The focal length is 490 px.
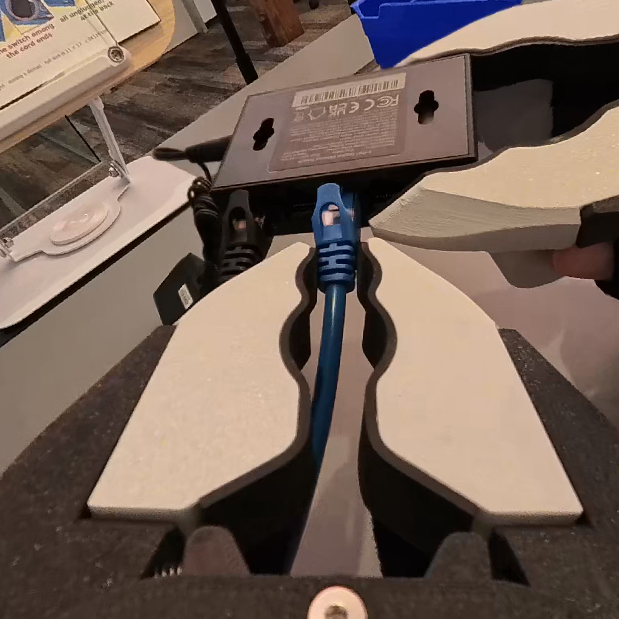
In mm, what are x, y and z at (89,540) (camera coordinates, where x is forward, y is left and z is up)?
(64, 26, -28)

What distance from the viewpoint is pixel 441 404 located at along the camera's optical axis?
0.079 meters

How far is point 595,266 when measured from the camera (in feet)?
0.442

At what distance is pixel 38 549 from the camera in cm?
6.3

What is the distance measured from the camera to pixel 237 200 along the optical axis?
14.9 cm

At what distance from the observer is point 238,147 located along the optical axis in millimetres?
161

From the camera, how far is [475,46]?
152 millimetres

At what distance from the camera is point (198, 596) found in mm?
54

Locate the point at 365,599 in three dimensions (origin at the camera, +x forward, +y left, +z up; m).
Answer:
(0.053, -0.006, -0.030)

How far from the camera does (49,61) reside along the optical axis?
14.41 inches

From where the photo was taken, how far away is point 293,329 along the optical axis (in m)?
0.097
